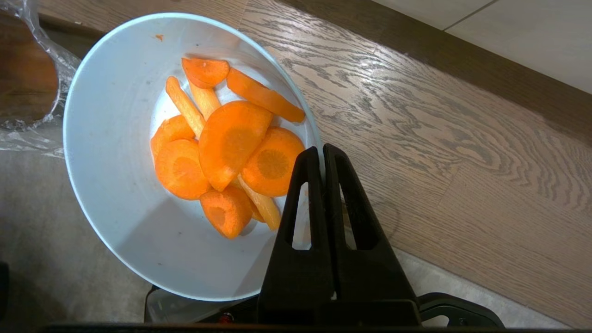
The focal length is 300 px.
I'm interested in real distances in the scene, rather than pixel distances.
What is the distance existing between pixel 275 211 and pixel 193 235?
5.0cm

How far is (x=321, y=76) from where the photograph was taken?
0.70 metres

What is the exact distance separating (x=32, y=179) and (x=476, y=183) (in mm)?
1211

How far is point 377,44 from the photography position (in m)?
0.66

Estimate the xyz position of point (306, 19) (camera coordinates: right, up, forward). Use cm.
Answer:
(2.2, 34.0, 67.9)

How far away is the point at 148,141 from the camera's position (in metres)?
0.17

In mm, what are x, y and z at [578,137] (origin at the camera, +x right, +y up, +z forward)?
(621, 66, 646)

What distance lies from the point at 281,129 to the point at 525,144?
2.386 ft

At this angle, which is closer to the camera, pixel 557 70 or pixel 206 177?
pixel 206 177

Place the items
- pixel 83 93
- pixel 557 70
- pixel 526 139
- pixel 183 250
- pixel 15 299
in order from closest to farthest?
pixel 83 93, pixel 183 250, pixel 557 70, pixel 526 139, pixel 15 299

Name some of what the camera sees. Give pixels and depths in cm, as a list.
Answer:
- scraps (231,144): 15.1 cm
- dish (115,138): 15.3 cm

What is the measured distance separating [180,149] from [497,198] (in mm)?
766

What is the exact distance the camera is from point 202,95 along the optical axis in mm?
156

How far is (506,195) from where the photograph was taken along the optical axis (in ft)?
2.28

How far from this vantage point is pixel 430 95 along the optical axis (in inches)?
26.17

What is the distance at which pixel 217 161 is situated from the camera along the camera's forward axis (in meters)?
0.15

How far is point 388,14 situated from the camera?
0.65 metres

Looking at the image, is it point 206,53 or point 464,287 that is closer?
point 206,53
